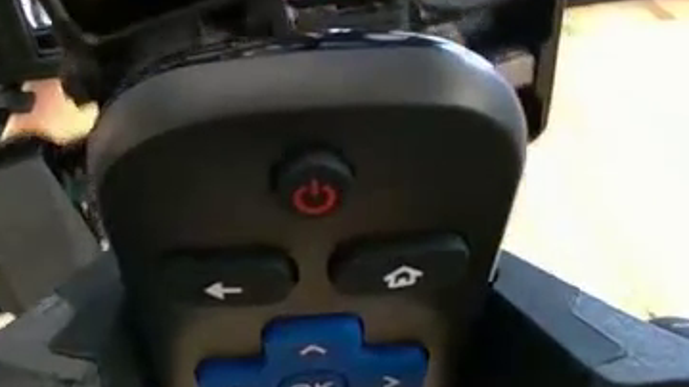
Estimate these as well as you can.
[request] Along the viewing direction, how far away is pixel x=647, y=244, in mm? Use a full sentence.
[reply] The depth of pixel x=647, y=244 is 379mm.
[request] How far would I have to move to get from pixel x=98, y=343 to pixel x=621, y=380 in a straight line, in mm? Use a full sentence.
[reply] The vector from pixel x=98, y=343 to pixel x=621, y=380 has a length of 49mm.
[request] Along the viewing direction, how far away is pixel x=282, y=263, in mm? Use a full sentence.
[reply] From where the picture was taken, pixel x=282, y=263 is about 67mm away.
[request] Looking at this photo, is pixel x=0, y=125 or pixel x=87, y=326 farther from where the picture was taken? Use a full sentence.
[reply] Checking pixel x=0, y=125 against pixel x=87, y=326, the farther from the camera turns out to be pixel x=0, y=125.
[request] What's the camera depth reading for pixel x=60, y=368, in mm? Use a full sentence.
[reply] From the lens, pixel x=60, y=368 is about 56mm away.
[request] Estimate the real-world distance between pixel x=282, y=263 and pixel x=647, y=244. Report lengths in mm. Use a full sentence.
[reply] The straight-line distance between pixel x=282, y=263 and pixel x=647, y=244 is 358mm.
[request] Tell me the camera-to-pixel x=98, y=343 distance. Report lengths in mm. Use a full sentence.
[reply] From where the picture was taken, pixel x=98, y=343 is about 61mm away.
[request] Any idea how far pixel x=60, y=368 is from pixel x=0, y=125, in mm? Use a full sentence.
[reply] Pixel x=60, y=368 and pixel x=0, y=125 sit about 503mm from each other.
